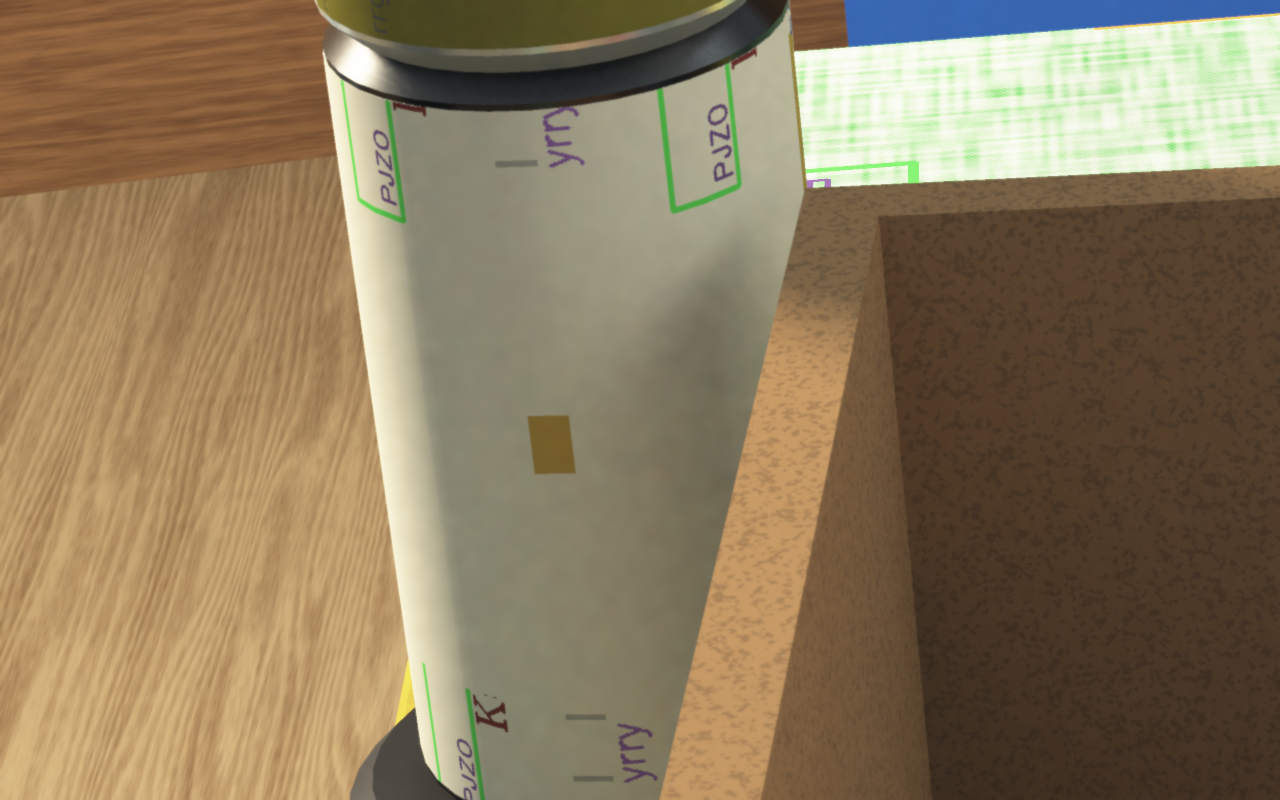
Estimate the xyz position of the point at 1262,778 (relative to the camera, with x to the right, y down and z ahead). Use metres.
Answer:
(0.088, 0.053, 0.706)

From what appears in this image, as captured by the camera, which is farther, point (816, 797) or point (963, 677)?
point (963, 677)

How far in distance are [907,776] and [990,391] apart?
0.176ft

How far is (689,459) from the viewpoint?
27.65 inches

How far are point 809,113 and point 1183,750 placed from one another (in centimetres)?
47.5

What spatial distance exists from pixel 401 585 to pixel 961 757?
87 mm

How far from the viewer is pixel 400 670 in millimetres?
2561

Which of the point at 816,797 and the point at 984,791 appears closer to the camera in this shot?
the point at 816,797

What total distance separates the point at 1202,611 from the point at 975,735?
0.124 feet

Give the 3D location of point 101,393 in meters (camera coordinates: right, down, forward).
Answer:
(-0.313, -0.004, 2.911)

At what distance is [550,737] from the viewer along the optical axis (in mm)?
720

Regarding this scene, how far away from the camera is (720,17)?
68.4cm

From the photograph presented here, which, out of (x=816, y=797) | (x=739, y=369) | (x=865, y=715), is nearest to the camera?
(x=816, y=797)

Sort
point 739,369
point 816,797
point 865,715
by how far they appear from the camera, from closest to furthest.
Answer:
point 816,797 → point 865,715 → point 739,369

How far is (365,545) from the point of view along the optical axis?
2695 mm

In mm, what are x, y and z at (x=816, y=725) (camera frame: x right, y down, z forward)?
(21, 38, 587)

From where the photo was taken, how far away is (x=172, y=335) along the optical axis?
297.6cm

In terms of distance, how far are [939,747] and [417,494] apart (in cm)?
8.3

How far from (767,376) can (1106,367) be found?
0.221ft

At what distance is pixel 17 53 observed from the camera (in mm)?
3161

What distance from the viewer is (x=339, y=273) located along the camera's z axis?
3033 mm

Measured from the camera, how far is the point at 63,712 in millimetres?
2559

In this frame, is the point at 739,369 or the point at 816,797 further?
the point at 739,369
